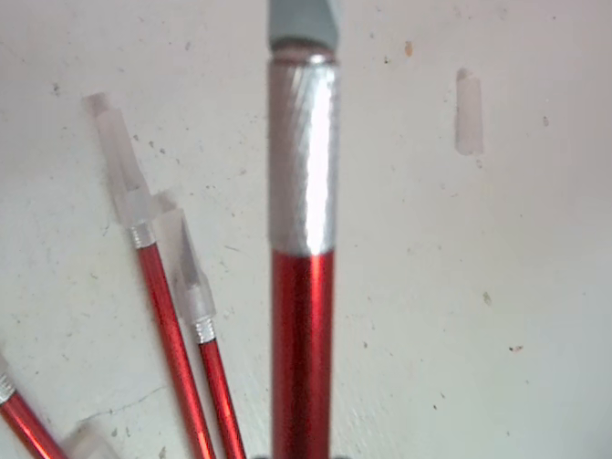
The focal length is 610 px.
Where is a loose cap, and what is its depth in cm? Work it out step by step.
Location: (469, 110)
Edges: (469, 70), (469, 155)
Size in the image = 155 - 70 = 85 px
Real size ≈ 4.6 cm
Depth = focal length · real size / size in the image = 610 · 4.6 / 85 = 33.0 cm
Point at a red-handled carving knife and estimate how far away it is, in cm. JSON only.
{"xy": [302, 277], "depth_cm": 7.2}
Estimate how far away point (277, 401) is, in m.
0.077
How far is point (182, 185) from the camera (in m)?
0.239
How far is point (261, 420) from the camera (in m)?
0.244
